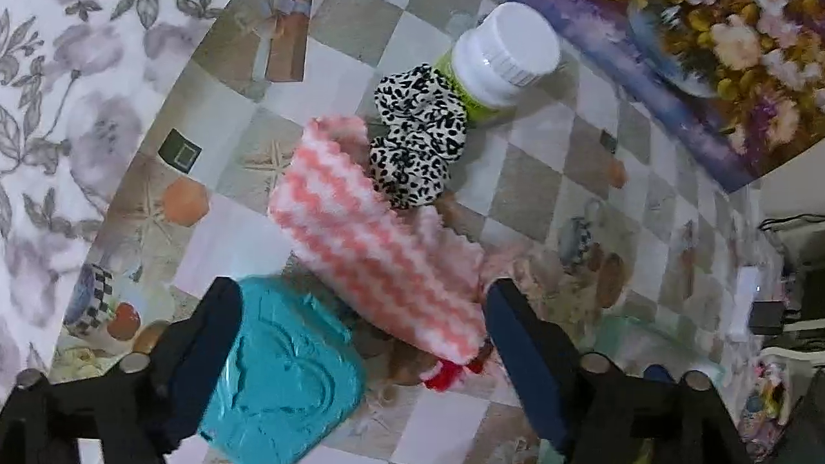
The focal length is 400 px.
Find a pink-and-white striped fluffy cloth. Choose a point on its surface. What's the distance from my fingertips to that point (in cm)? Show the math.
Where the fingertips would meet: at (359, 283), depth ≈ 13.1 cm
Pink-and-white striped fluffy cloth: at (399, 268), depth ≈ 24.3 cm
Forward = object depth - fingertip depth = 24.3 - 13.1 = 11.2 cm
Right of the fingertips ≈ 2.5 cm
Down from the fingertips ≈ 2.1 cm
Total distance = √(forward² + right² + down²) = √(11.2² + 2.5² + 2.1²) = 11.7 cm
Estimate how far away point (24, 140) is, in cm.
21.1
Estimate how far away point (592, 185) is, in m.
0.320
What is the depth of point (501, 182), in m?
0.297
